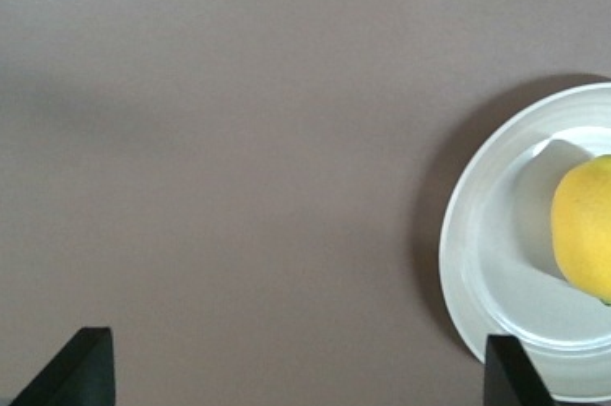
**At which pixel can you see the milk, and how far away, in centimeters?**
not in frame

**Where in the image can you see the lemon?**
x=610, y=228

